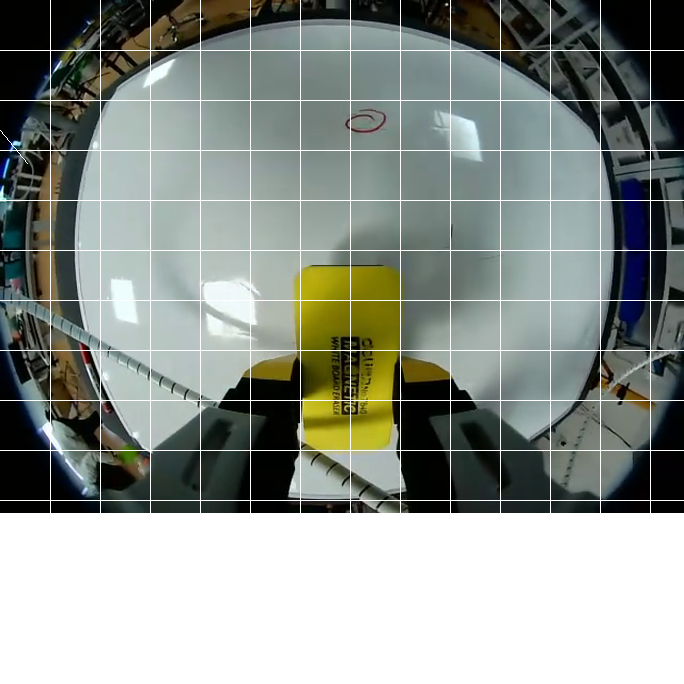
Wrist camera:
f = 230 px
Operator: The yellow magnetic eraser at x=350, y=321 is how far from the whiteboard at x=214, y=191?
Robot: About 13.8 cm
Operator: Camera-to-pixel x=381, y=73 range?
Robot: About 14.6 cm
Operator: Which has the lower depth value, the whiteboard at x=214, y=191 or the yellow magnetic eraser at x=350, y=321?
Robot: The yellow magnetic eraser
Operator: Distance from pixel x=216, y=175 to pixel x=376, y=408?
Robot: About 19.0 cm
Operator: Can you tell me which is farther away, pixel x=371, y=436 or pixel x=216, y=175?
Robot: Pixel x=216, y=175
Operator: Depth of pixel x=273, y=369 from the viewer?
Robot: About 9.0 cm
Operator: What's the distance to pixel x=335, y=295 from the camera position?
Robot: About 9.9 cm
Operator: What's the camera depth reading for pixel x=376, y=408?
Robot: About 9.8 cm
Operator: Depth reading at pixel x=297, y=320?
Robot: About 9.9 cm
